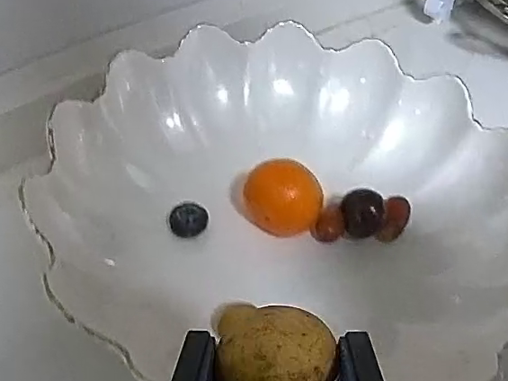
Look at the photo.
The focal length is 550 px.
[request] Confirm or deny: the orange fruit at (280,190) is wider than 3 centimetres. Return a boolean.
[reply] true
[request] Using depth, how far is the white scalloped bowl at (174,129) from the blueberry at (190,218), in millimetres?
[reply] About 69 millimetres, straight-line.
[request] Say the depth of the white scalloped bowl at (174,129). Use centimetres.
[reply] Roughly 34.9 centimetres.
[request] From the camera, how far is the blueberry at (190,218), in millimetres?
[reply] That's 311 millimetres.
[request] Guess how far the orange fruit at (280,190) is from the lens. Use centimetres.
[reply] The camera is 30.2 centimetres from the orange fruit at (280,190).
